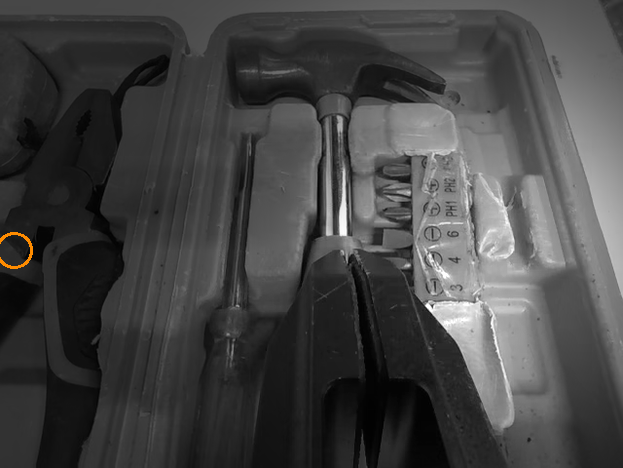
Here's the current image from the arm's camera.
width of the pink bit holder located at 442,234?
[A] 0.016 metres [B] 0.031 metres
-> [A] 0.016 metres
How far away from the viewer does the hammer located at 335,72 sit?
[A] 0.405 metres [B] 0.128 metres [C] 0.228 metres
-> [B] 0.128 metres
